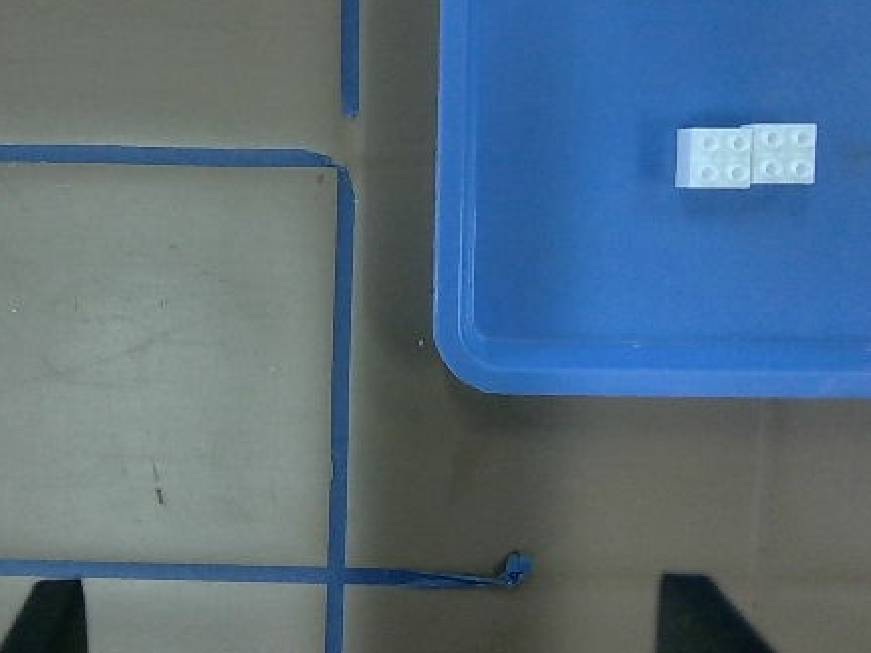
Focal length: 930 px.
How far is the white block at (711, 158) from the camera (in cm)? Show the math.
Real size: about 3.7 cm
Opposite edges: (678, 158), (751, 158)
Size in the image = 751 - 678 = 73 px
Depth = focal length * real size / size in the image = 930 * 3.7 / 73 = 47.1 cm
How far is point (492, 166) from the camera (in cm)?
51.6
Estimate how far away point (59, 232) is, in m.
0.526
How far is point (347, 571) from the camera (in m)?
0.541
